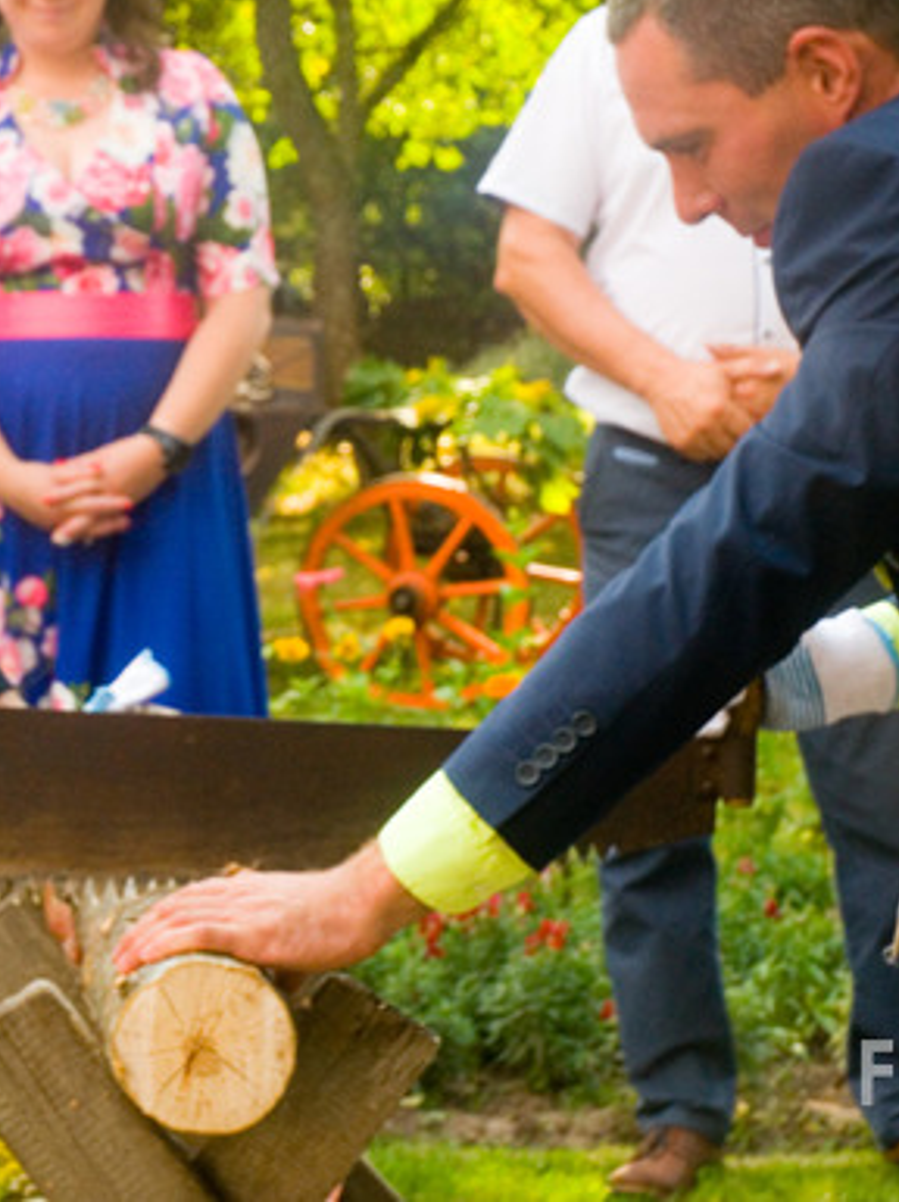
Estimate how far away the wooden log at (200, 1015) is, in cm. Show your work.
Opposite edges: (76, 915), (293, 1074)
Actual size: about 34.9 cm
Size in pixels = sqrt((293 - 76)^2 + (1074 - 915)^2) = 269 px
Focal length: about 2420 px
Distance from the camera = focal length * actual size / size in pixels = 2420 * 34.9 / 269 = 314.0 cm
